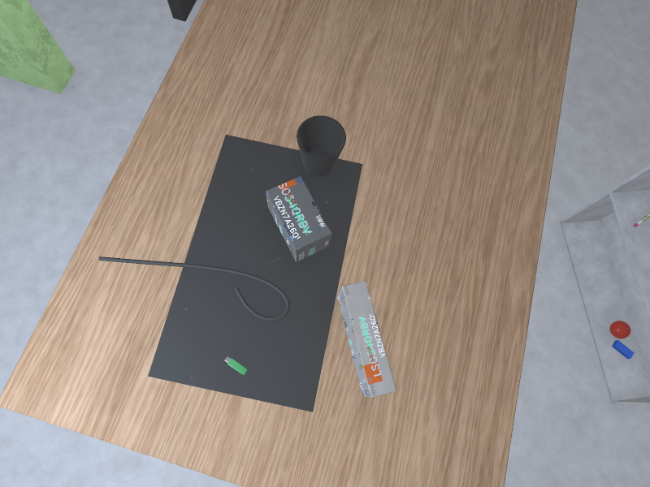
Input: how much further is the spot at (353, 122) than the plug @ (236, 365) from the cam
Output: Approx. 6.4 inches.
Input: So how far away from us is the spot at (285, 200) in this picture?
Output: Approx. 28.9 inches.
Input: Depth difference? the cup @ (320, 144) vs. the spot at (309, 233).
Output: Approx. 4.4 inches.
Input: Quick one: depth of the box @ (298, 218)?
Output: Approx. 28.6 inches.
Input: So how far away from us is the spot at (360, 289) in this picture?
Output: Approx. 26.7 inches.
Input: The cup @ (320, 144) and the plug @ (236, 365): distance?
Output: Approx. 16.7 inches.
Input: From where the camera sits, does the spot at (458, 190) lie nearer than the spot at (505, 423)? Return a boolean.
Output: False
Input: distance from camera to the spot at (363, 370)?
Output: Approx. 25.7 inches.
